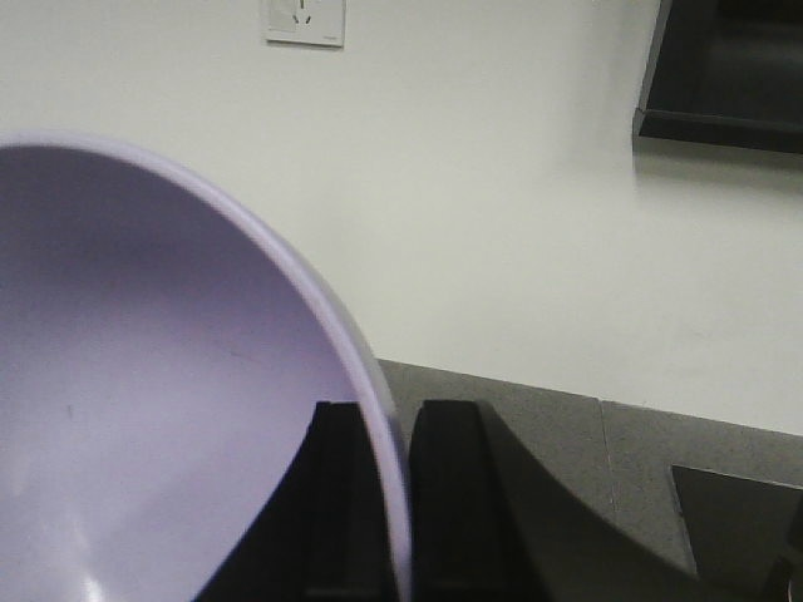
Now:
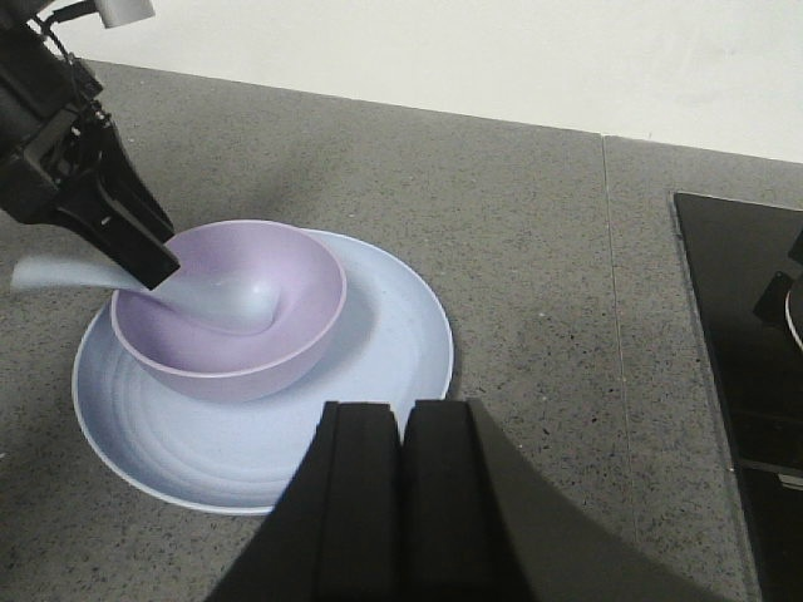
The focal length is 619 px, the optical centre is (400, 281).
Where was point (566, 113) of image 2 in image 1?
[565, 378]
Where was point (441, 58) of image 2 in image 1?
[451, 327]
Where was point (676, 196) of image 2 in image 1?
[674, 469]
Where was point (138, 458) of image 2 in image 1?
out of view
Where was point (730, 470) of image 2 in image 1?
out of view
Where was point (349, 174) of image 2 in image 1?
hidden
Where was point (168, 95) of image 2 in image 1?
hidden
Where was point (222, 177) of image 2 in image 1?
hidden
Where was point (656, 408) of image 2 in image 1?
out of view
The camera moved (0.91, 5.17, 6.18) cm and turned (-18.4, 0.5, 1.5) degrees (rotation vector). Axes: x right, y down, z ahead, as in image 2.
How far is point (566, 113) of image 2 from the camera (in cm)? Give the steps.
Match in image 1: (565, 378)
Lens distortion: small
With the camera's turn undone = (565, 378) rotated by (18.4, -0.5, -1.5) degrees = (559, 173)
Parallax in y = 173 - 113 = 60 px
Pixels from centre = 173 - 281 = -108 px
Depth = (focal length * move down - pixels from centre * move ahead) / parallax = (619 * 5.17 - (-108) * 6.18) / 60 = (3200.23 - (-667.44)) / 60 = 3867.67 / 60 = 64.5 cm
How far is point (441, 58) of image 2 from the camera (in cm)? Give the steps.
Match in image 1: (451, 327)
Lens distortion: small
With the camera's turn undone = (451, 327) rotated by (18.4, -0.5, -1.5) degrees = (445, 124)
Parallax in y = 124 - 58 = 66 px
Pixels from centre = 124 - 281 = -157 px
Depth = (focal length * move down - pixels from centre * move ahead) / parallax = (619 * 5.17 - (-157) * 6.18) / 66 = (3200.23 - (-970.26)) / 66 = 4170.49 / 66 = 63.2 cm
